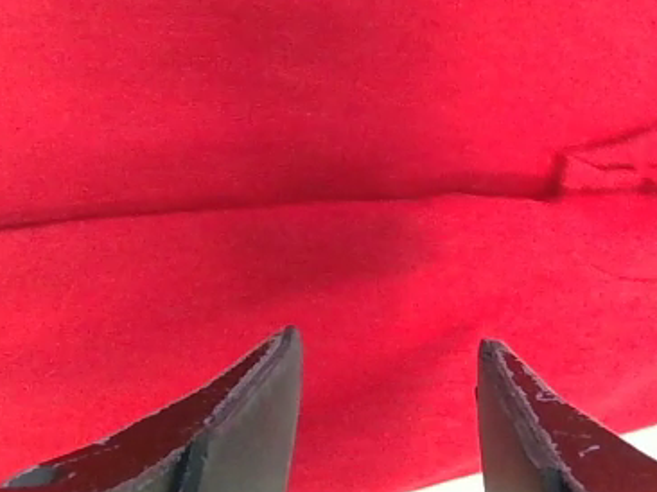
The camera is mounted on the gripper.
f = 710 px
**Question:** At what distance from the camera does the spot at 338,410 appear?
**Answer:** Roughly 8.5 inches

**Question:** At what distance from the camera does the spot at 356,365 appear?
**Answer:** Roughly 8.5 inches

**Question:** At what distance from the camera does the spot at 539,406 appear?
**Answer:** Roughly 3.9 inches

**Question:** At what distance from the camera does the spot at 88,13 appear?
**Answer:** Roughly 6.5 inches

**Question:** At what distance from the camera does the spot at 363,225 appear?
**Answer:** Roughly 8.1 inches

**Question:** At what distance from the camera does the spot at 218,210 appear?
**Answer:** Roughly 7.5 inches

